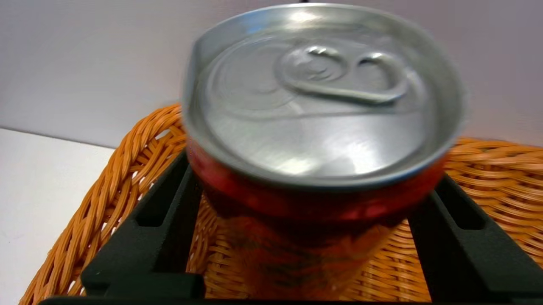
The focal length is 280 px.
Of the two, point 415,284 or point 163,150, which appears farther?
point 415,284

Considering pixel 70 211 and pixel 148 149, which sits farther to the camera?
pixel 70 211

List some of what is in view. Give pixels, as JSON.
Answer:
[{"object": "can", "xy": [322, 127]}]

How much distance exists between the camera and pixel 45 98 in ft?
0.712

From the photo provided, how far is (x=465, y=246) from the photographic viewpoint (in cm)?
6.8

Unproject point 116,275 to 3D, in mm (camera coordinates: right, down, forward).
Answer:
(-34, 26, 59)

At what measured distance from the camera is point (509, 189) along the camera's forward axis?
139 mm

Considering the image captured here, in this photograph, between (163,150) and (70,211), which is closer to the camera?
(163,150)

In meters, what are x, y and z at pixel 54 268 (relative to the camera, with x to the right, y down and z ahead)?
(-0.090, 0.047, 0.112)

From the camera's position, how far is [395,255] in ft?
0.598

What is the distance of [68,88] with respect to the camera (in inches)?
7.84

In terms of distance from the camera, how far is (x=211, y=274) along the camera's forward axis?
0.186 meters

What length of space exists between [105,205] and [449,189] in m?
0.141

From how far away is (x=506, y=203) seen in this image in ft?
0.468

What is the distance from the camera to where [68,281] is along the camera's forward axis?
0.112 metres

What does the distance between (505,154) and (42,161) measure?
34.8cm

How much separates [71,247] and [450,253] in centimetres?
14.1

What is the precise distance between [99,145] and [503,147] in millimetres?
311
